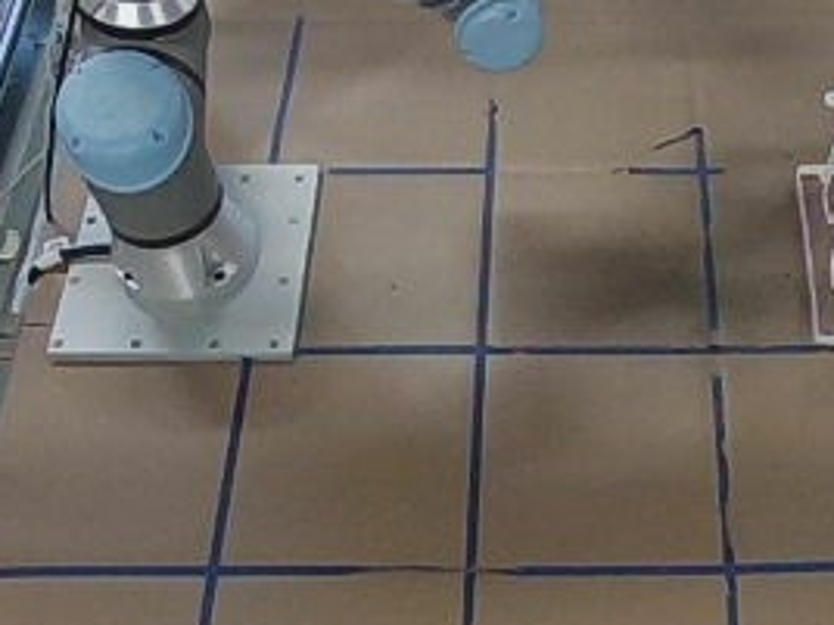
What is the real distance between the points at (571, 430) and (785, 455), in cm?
21.1
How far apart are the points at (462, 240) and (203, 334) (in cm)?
28.8
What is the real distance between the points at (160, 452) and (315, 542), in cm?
18.9
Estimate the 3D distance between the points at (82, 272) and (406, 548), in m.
0.480
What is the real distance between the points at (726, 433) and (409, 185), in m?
0.466
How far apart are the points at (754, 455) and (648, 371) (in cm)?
13.9
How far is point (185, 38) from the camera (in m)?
1.104
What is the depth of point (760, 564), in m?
1.062
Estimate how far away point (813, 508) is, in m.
1.090
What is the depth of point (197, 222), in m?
1.119
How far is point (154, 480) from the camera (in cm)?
111.0
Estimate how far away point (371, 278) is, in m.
1.227
